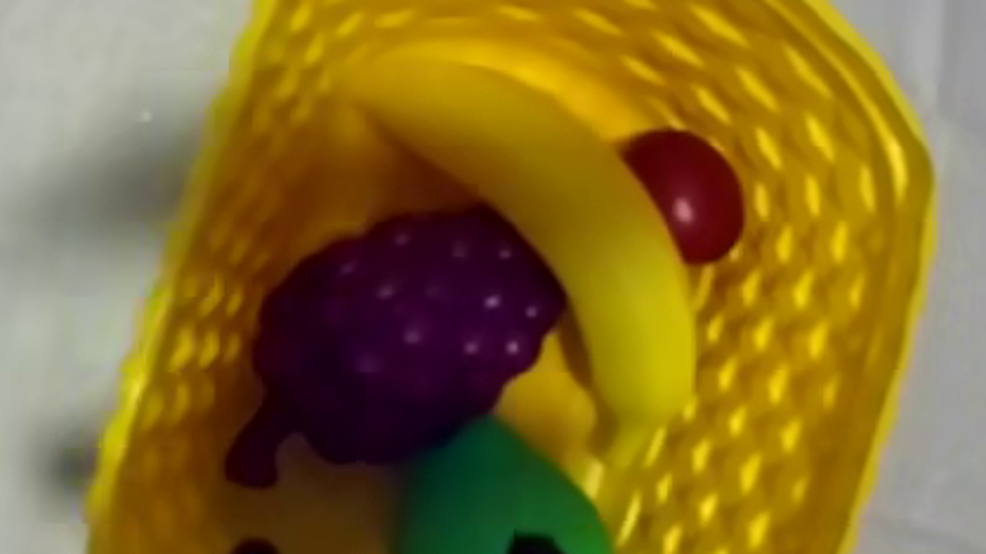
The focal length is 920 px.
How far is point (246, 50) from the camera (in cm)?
17.2
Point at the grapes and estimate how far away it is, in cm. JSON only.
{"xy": [402, 331], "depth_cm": 24.1}
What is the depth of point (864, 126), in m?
0.223
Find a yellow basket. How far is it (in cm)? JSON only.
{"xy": [850, 345], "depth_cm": 23.4}
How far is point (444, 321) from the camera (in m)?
0.241
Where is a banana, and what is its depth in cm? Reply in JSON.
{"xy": [567, 215], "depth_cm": 24.5}
